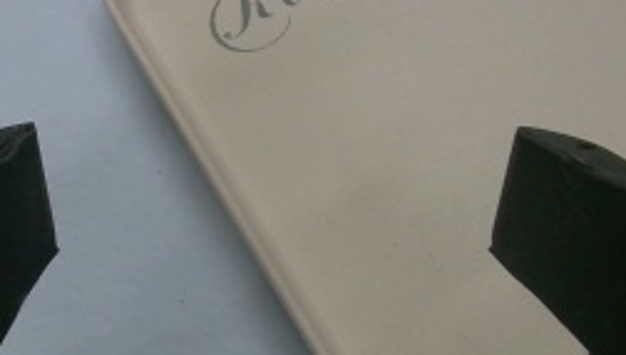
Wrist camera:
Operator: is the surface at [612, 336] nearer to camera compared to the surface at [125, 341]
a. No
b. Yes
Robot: b.
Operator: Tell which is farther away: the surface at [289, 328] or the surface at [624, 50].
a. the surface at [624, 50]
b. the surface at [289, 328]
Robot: a.
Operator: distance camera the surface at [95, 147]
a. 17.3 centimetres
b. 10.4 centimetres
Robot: a.
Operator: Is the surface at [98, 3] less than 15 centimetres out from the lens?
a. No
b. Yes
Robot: a.
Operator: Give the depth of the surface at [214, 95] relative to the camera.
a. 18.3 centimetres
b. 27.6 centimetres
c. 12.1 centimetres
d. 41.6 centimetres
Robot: a.
